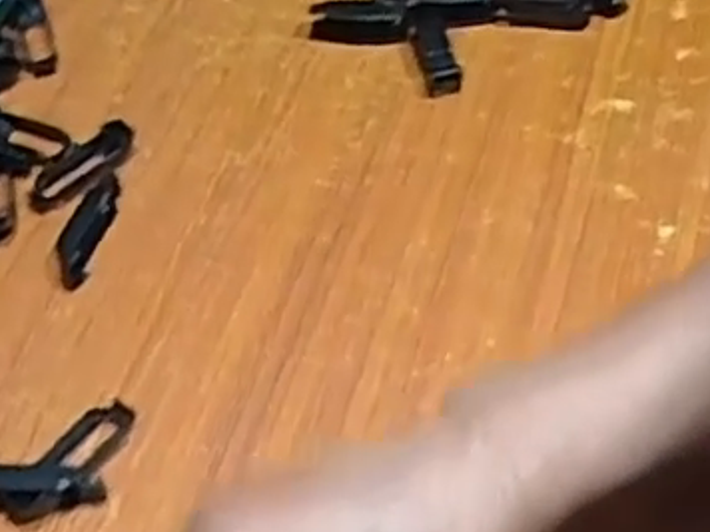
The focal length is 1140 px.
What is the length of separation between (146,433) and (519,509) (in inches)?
7.02

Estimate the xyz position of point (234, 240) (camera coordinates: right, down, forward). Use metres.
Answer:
(-0.053, -0.011, 0.497)

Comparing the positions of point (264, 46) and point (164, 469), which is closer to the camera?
point (164, 469)

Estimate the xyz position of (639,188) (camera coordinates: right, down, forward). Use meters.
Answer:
(0.124, -0.034, 0.499)

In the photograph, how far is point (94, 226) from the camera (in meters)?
0.504

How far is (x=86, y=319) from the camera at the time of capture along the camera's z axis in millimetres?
481

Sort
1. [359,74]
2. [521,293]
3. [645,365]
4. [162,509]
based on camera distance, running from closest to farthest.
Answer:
[645,365] → [162,509] → [521,293] → [359,74]

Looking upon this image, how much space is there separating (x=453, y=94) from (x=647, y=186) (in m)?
0.100

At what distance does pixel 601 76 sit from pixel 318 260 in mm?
168

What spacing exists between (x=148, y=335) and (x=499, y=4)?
238 millimetres

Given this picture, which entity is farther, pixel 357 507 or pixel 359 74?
pixel 359 74

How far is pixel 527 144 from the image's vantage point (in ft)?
1.700

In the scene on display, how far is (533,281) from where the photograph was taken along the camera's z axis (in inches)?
18.64

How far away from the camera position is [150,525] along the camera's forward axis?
418 mm

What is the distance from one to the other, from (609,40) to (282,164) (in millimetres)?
172

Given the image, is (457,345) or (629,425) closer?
(629,425)

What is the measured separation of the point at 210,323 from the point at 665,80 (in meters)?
0.242

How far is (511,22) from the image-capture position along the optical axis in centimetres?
56.3

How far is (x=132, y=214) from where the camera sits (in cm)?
51.1

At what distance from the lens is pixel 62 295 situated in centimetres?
48.8

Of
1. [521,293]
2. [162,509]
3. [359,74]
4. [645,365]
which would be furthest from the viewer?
[359,74]

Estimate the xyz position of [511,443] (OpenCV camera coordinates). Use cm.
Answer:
(4.4, 5.0, 32.6)

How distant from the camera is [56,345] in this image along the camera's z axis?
0.471 meters
